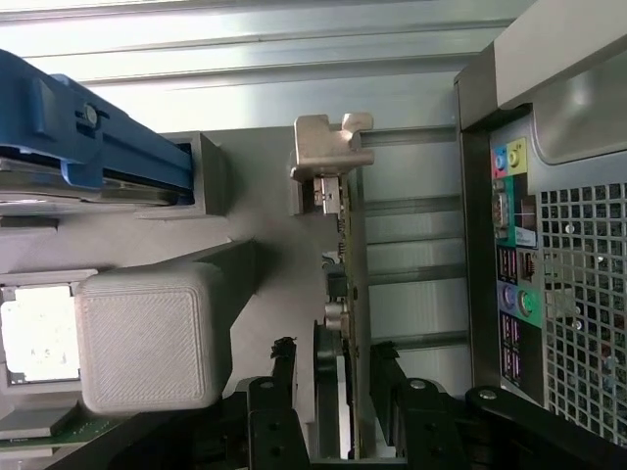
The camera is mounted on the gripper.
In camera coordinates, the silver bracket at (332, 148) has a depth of 0.095 m.
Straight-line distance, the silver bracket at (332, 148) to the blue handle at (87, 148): 0.058 m.
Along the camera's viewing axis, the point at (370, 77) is 0.217 m out.
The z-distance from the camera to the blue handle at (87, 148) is 0.089 m.
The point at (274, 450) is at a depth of 0.076 m.
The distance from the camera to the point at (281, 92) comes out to 0.217 m.
